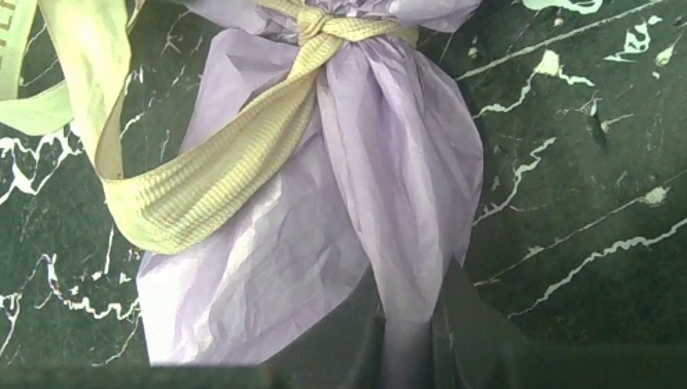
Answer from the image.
In camera coordinates, the spot at pixel [531, 39] has a depth of 141 millimetres.
Looking at the spot at pixel [518, 51] and the spot at pixel [319, 357], the camera sits closer to the spot at pixel [319, 357].
Measured from the camera, the spot at pixel [585, 193] is 134 millimetres away.
Looking through the camera, the spot at pixel [328, 362] is about 82 millimetres away.
Between the spot at pixel [273, 223] and the spot at pixel [571, 360], the object deeper in the scene is the spot at pixel [273, 223].
